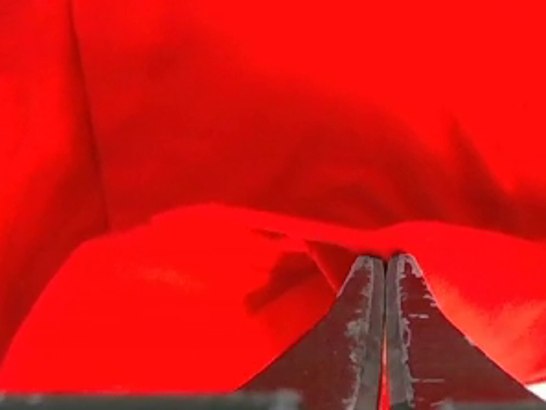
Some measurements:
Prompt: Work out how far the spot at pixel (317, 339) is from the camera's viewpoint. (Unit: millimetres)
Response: 100

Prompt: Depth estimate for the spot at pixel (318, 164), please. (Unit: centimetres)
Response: 29.2

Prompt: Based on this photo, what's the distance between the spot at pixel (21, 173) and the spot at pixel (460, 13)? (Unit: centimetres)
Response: 17.5

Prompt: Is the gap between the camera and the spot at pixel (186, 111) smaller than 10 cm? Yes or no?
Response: no

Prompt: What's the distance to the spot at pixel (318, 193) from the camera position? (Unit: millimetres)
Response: 297

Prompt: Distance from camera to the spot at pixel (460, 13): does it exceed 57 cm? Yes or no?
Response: no

